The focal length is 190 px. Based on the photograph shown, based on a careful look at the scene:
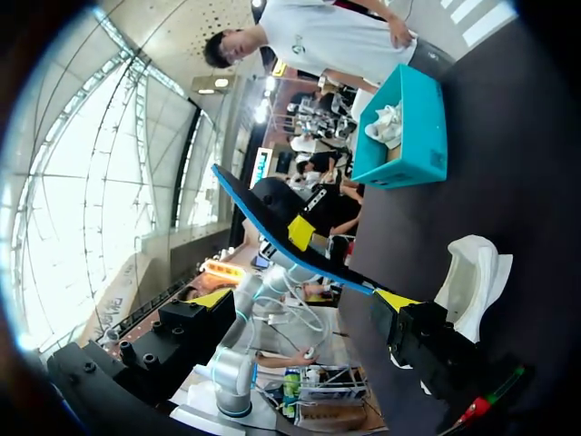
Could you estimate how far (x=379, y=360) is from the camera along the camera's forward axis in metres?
0.449

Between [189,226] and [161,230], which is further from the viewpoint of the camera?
[189,226]

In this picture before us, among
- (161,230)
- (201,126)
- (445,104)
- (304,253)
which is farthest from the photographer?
(201,126)

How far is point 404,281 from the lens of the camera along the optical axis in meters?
0.466

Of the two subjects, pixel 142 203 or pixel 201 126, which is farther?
pixel 201 126

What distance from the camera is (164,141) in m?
3.769

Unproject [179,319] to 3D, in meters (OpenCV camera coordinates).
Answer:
(-0.052, 0.040, 0.061)

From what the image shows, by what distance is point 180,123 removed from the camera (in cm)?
413.7

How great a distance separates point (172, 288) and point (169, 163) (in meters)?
3.597

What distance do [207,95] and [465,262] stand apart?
270.27 inches

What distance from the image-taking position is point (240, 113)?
221.85 inches

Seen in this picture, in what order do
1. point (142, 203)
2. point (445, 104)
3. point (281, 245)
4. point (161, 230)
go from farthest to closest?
point (161, 230)
point (142, 203)
point (445, 104)
point (281, 245)

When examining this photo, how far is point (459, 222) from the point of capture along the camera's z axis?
297 millimetres

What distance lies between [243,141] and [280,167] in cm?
183.9

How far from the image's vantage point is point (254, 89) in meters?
5.243

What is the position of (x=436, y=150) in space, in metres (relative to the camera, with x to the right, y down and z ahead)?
(0.304, -0.168, 0.337)

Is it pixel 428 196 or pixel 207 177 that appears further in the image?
pixel 207 177

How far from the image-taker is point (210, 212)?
21.319 feet

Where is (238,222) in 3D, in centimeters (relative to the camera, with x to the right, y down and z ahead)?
(-262.5, -5.7, 741.7)

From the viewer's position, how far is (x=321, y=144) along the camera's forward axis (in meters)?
4.253

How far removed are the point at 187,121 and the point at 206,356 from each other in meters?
6.374

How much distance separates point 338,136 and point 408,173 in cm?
450.2

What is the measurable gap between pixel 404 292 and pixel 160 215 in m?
5.621
